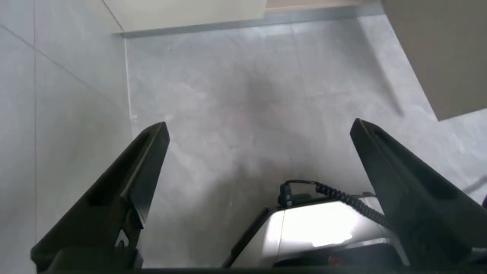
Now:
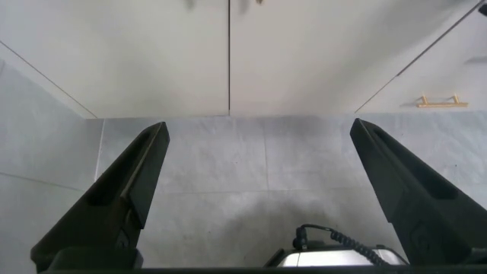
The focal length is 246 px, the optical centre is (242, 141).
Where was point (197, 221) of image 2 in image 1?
[238, 135]
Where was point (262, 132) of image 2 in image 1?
[292, 42]
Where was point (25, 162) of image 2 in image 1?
[71, 68]
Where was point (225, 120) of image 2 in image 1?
[253, 33]
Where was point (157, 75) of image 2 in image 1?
out of view
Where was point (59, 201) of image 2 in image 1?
[105, 117]
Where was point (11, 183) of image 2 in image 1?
[64, 87]
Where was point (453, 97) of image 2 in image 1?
out of view
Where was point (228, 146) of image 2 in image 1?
[259, 59]
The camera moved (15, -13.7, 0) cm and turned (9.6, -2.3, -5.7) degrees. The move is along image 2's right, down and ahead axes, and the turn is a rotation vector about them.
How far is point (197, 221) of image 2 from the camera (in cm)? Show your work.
In image 1: (238, 135)
Lens distortion: small
Without the rotation = (238, 135) rotated by (-9.6, 2.3, 5.7) degrees = (246, 177)
Disparity in x = 246 - 197 = 49 px
Pixels from centre = 246 - 242 = 4 px
Depth = (focal length * move right - pixels from centre * move ahead) / disparity = (246 * 15 - 4 * 0) / 49 = (3690 - 0) / 49 = 3690 / 49 = 75.3 cm
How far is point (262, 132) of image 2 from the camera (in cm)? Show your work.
In image 1: (292, 42)
Lens distortion: small
Without the rotation = (292, 42) rotated by (-9.6, 2.3, 5.7) degrees = (307, 92)
Disparity in x = 307 - 262 = 45 px
Pixels from centre = 307 - 242 = 65 px
Depth = (focal length * move right - pixels from centre * move ahead) / disparity = (246 * 15 - 65 * 0) / 45 = (3690 - 0) / 45 = 3690 / 45 = 82.0 cm
